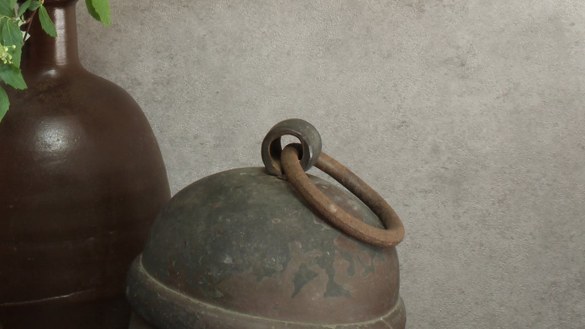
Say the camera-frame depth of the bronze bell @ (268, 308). Looks like 88.4 cm.
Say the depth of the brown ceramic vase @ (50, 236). Looks like 101.3 cm.
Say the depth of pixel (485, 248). Looks like 119.4 cm.
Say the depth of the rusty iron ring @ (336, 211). Looks like 90.3 cm.
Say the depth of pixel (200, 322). Looks like 88.6 cm.
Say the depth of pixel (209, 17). Looks like 116.7 cm.
